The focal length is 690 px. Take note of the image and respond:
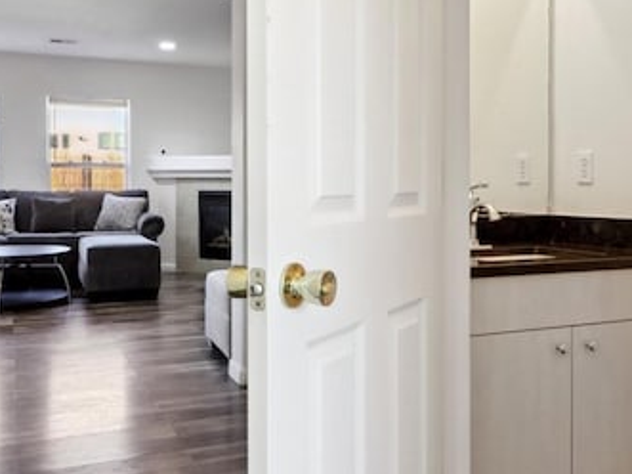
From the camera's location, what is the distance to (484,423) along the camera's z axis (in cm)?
186

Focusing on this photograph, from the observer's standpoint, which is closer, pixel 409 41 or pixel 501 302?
pixel 409 41

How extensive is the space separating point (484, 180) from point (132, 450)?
5.70 ft

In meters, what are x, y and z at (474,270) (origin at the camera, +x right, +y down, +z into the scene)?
(0.41, 0.08, 1.81)

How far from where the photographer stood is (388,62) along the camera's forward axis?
118cm

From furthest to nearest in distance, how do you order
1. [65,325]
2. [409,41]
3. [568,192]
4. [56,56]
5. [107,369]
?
1. [56,56]
2. [65,325]
3. [107,369]
4. [568,192]
5. [409,41]

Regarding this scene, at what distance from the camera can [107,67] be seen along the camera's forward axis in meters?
8.03

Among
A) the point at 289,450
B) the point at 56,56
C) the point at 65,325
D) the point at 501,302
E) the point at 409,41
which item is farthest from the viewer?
the point at 56,56

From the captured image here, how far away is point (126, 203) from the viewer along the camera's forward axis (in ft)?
24.3

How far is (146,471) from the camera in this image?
264 centimetres

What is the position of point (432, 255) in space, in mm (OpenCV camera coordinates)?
(240, 35, 1429)

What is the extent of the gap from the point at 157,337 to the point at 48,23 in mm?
3194

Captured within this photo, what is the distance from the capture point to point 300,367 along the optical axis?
3.18 feet

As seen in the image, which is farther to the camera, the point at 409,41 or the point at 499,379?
the point at 499,379

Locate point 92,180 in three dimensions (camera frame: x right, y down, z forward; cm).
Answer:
(-264, -68, 819)

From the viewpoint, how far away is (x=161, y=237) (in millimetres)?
8287

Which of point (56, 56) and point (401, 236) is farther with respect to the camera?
point (56, 56)

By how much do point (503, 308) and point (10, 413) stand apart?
242 centimetres

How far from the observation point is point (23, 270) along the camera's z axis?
22.4 ft

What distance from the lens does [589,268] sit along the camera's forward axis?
1.98m

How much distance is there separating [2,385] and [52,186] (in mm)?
4722

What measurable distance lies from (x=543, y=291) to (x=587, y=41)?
994 mm

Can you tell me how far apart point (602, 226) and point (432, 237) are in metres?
1.16
